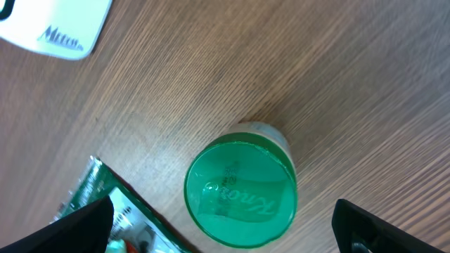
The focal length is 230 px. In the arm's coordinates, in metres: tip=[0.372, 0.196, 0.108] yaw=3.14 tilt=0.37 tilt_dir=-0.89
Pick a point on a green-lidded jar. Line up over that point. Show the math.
Green-lidded jar: at (241, 185)
Spot straight below the gripper: (236, 182)
Offset right in the picture ≈ 0.003 m
Offset up in the picture ≈ -0.001 m
Picture right, in the arm's axes = (cos(yaw), sin(yaw)) = (cos(3.14), sin(3.14)) = (-1.000, 0.002)
Picture up, in the arm's axes = (-sin(yaw), cos(yaw)) = (-0.002, -1.000)
Move = offset right · picture right + offset up · picture up = 0.003 · (-1.000, 0.002) + (-0.001) · (-0.002, -1.000) = (-0.003, 0.001) m
Goal = tip + move = (0.372, 0.196) + (-0.003, 0.001) = (0.369, 0.197) m
Distance to move = √((-0.003)² + 0.001²) = 0.003 m
Lined up before moving (within 0.02 m)? 0.003 < 0.02, so yes
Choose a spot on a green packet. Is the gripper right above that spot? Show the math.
Green packet: at (141, 227)
Spot straight below the gripper: (236, 182)
Offset right in the picture ≈ -0.115 m
Offset up in the picture ≈ -0.091 m
Picture right, in the arm's axes = (cos(yaw), sin(yaw)) = (cos(3.14), sin(3.14)) = (-1.000, 0.002)
Picture up, in the arm's axes = (-sin(yaw), cos(yaw)) = (-0.002, -1.000)
Move = offset right · picture right + offset up · picture up = -0.115 · (-1.000, 0.002) + (-0.091) · (-0.002, -1.000) = (0.115, 0.091) m
Goal = tip + move = (0.372, 0.196) + (0.115, 0.091) = (0.487, 0.287) m
Distance to move = √(0.115² + 0.091²) = 0.147 m
Lined up (within 0.02 m)? 0.147 ≥ 0.02, so no
